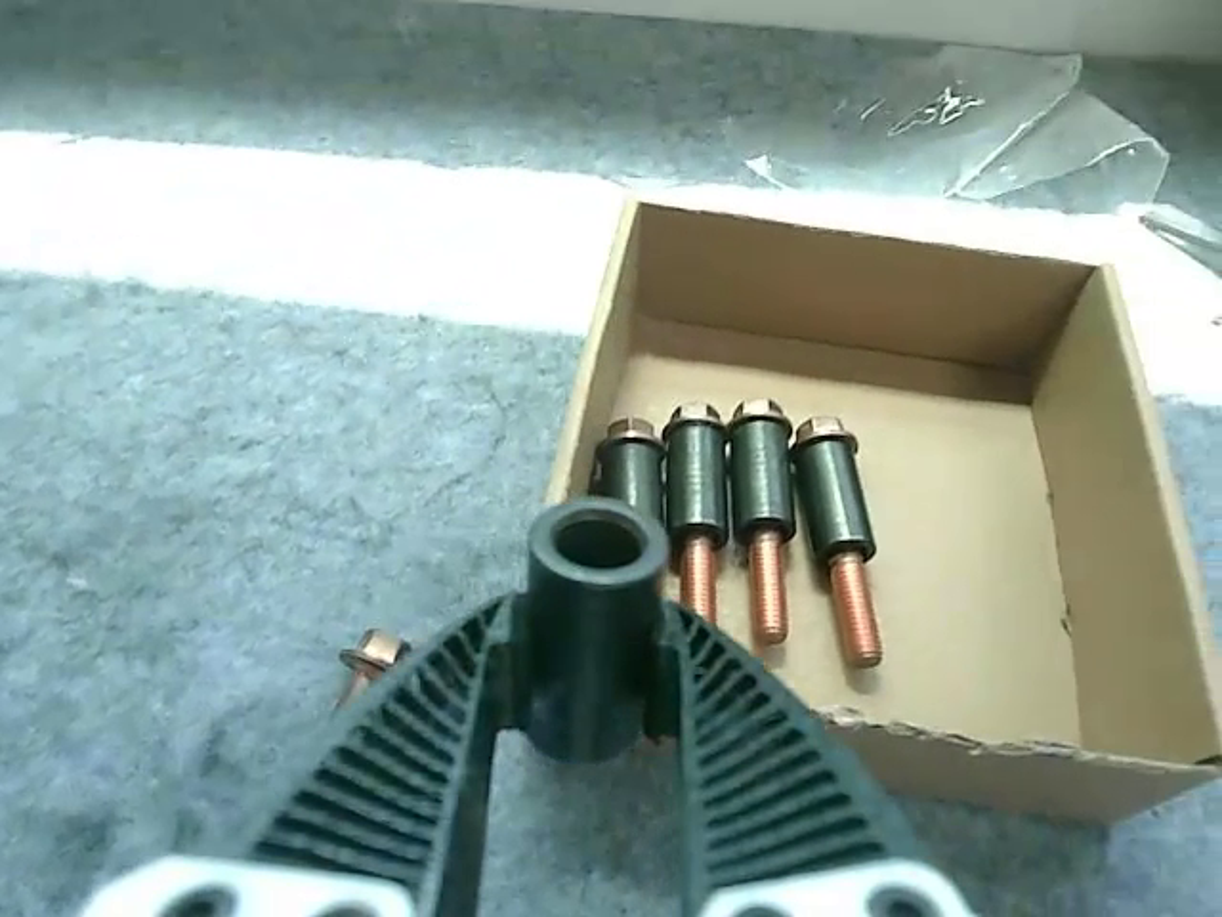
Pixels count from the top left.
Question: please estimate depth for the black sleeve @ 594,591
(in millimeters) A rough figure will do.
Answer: ~104 mm.

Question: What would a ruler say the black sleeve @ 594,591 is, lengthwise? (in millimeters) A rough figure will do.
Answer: ~37 mm.

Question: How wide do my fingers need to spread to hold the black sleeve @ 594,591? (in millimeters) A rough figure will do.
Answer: ~17 mm.

